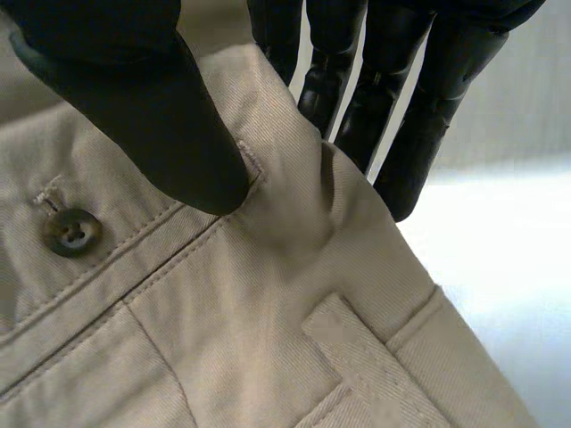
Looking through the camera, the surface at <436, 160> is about 60.7 centimeters away.
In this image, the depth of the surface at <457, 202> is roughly 51.8 centimeters.
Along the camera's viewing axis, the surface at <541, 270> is 35.0 centimeters out.
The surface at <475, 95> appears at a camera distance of 52.4 centimeters.
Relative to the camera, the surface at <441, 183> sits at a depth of 59.7 centimeters.
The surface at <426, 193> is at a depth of 58.1 centimeters.
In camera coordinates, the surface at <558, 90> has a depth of 45.1 centimeters.
